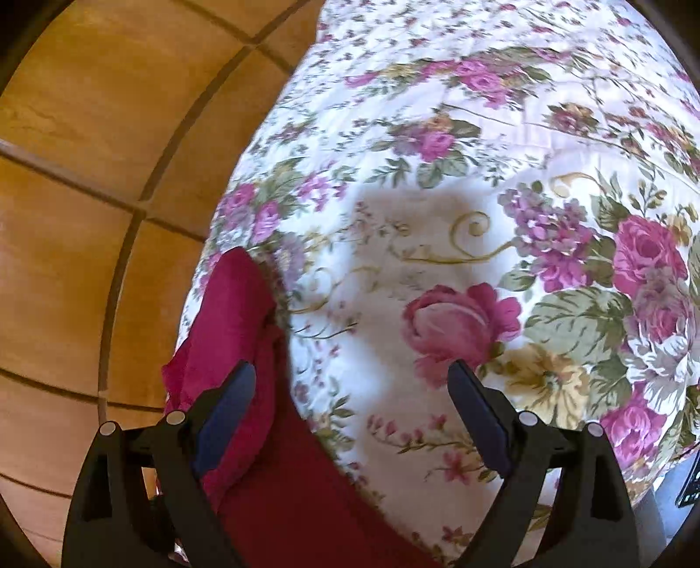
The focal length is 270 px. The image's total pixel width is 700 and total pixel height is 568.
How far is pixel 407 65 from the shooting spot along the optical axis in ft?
0.762

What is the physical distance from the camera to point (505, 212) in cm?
13.4

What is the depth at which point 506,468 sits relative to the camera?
56mm

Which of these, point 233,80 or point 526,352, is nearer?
point 526,352

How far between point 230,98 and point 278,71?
0.124 meters

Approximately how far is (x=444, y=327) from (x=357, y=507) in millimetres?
126

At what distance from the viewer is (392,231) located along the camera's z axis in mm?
181

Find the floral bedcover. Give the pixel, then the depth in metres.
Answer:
(460, 196), 0.155 metres

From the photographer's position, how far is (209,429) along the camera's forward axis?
0.230 feet

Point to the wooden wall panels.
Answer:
[88,174]

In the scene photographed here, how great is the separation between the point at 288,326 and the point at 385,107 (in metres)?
0.236

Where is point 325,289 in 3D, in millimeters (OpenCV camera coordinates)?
(-19, -2, 205)

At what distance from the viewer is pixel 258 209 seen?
1.006 ft

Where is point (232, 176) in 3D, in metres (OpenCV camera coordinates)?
(-0.194, -0.192, 0.383)

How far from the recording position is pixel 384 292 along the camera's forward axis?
17.1cm

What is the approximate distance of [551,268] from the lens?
111 mm

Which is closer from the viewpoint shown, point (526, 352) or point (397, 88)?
point (526, 352)

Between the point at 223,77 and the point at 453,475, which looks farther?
the point at 223,77

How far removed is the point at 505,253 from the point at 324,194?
17.3 centimetres
